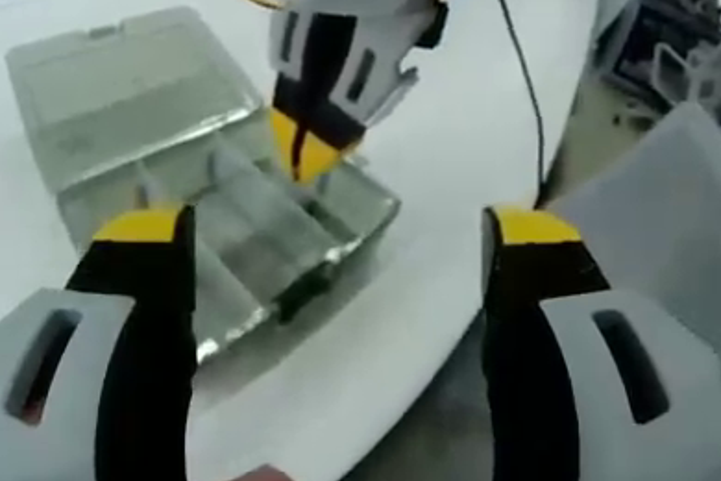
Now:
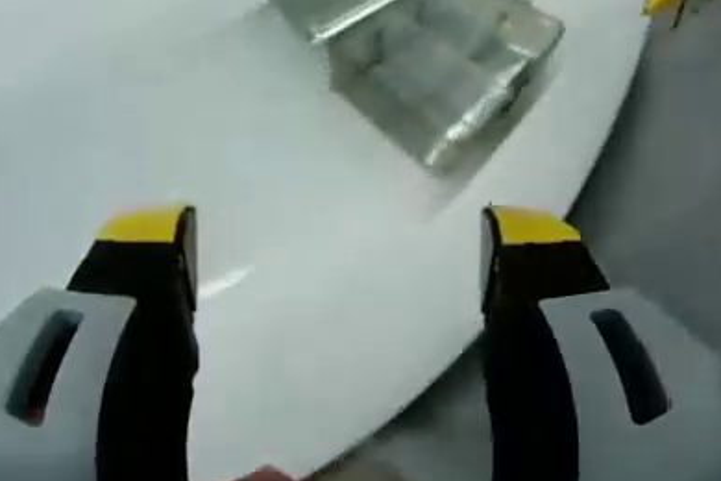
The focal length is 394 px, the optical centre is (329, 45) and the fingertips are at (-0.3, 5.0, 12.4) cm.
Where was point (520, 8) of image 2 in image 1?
[348, 174]
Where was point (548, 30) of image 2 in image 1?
[380, 205]
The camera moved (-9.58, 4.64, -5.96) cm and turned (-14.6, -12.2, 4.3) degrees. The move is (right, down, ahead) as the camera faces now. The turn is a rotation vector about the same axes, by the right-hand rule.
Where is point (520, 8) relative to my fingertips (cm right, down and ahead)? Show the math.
In image 1: (348, 174)
Lens distortion: too large to triangulate
Depth by eye: about 30.5 cm
Right of the camera: about 16.2 cm
Down from the camera: about -3.1 cm
Offset = (right, down, depth) - fingertips = (16.2, -3.1, 30.5) - (-0.3, 5.0, 12.4) = (16.5, -8.1, 18.1) cm
If I closed now, would that point be between the fingertips? no
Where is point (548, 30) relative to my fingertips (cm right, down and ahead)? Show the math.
In image 1: (380, 205)
Lens distortion: too large to triangulate
Depth by eye: about 28.7 cm
Right of the camera: about 17.9 cm
Down from the camera: about -1.2 cm
Offset = (right, down, depth) - fingertips = (17.9, -1.2, 28.7) - (-0.3, 5.0, 12.4) = (18.2, -6.2, 16.3) cm
If I closed now, would that point be between the fingertips? no
